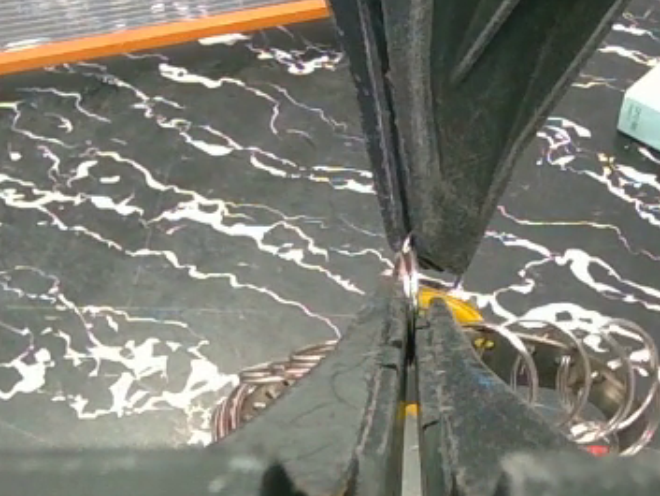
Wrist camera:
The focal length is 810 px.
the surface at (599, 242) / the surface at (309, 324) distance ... 172 mm.
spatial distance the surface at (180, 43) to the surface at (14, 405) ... 306 mm.
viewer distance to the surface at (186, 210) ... 486 mm.
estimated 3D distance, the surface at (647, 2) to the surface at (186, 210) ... 411 mm.
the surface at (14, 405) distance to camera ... 402 mm.
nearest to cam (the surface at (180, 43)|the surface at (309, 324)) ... The surface at (309, 324).
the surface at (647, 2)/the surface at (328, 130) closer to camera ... The surface at (328, 130).
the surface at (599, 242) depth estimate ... 452 mm.
